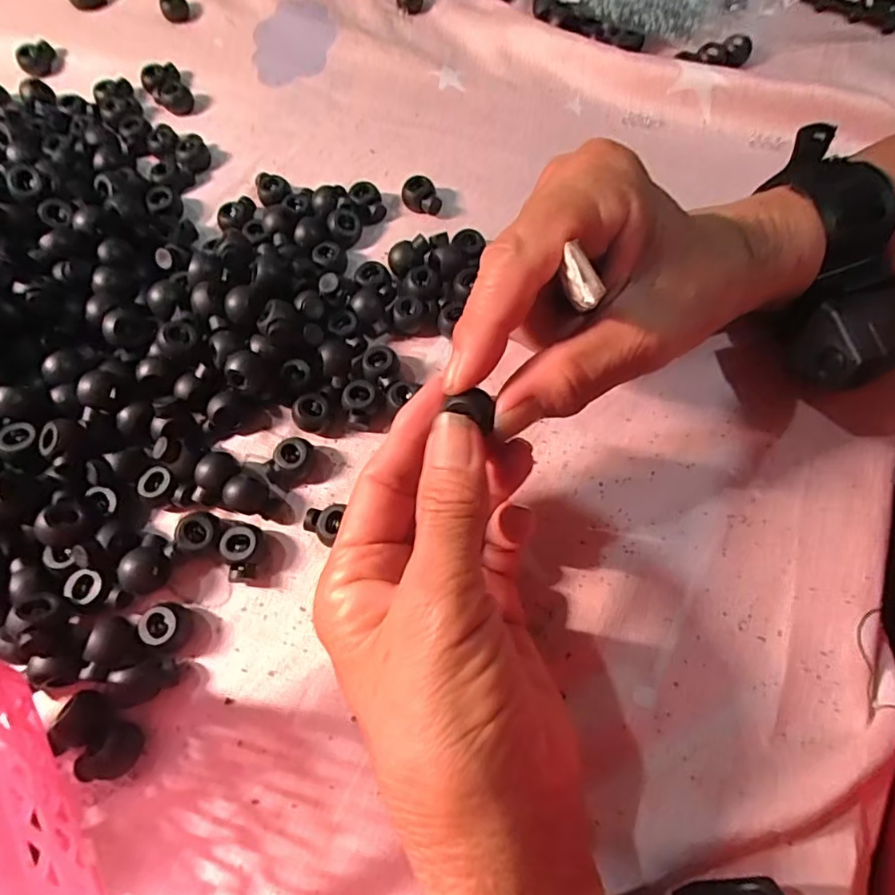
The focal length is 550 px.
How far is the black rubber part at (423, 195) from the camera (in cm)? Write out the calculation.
Opposite edges: (402, 201), (442, 201)
True span: about 2.1 cm
Apparent span = 442 - 402 = 40 px
Depth = focal length * true span / apparent span = 550 * 2.1 / 40 = 28.9 cm
